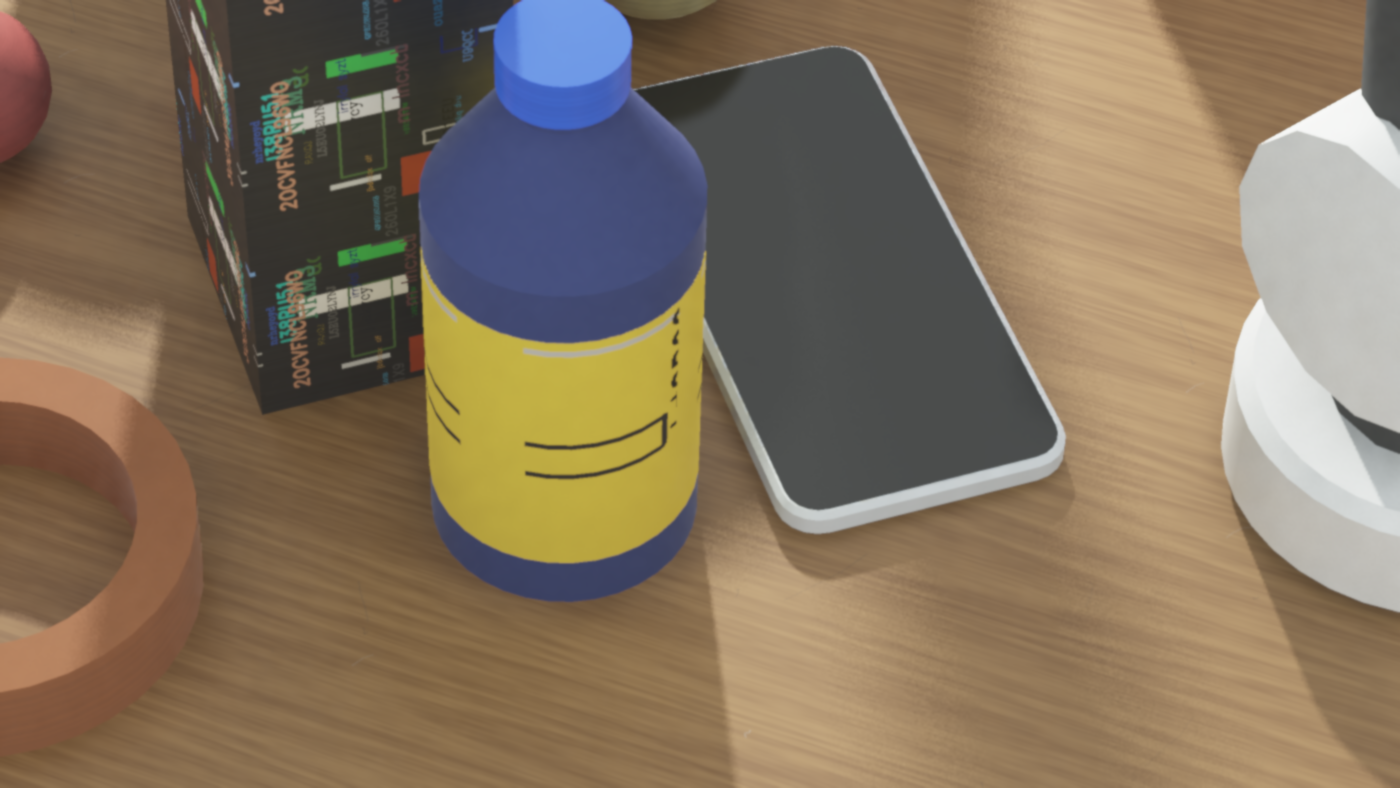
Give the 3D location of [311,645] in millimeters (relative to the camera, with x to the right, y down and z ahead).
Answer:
(-93, 60, 982)

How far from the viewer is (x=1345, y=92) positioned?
1.115 meters

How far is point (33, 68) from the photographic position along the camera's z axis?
1064 mm

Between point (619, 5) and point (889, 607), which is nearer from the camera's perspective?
point (889, 607)

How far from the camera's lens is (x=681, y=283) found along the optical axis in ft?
3.047

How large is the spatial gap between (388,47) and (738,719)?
17.8 centimetres

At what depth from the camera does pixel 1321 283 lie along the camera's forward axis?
94.9 centimetres

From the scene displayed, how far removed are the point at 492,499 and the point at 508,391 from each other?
0.135 ft

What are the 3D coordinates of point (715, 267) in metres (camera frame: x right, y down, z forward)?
(0.004, -0.032, 1.055)

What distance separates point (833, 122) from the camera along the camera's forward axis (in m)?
1.091

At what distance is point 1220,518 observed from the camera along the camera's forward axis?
1014mm

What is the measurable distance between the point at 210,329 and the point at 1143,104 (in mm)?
260

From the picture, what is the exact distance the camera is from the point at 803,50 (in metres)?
1.121

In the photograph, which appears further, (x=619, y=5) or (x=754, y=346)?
(x=619, y=5)

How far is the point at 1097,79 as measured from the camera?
3.661 ft

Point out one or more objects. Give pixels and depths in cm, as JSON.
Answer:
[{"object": "phone", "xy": [849, 300], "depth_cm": 104.9}]

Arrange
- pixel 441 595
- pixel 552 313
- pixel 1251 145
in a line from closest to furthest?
pixel 552 313, pixel 441 595, pixel 1251 145
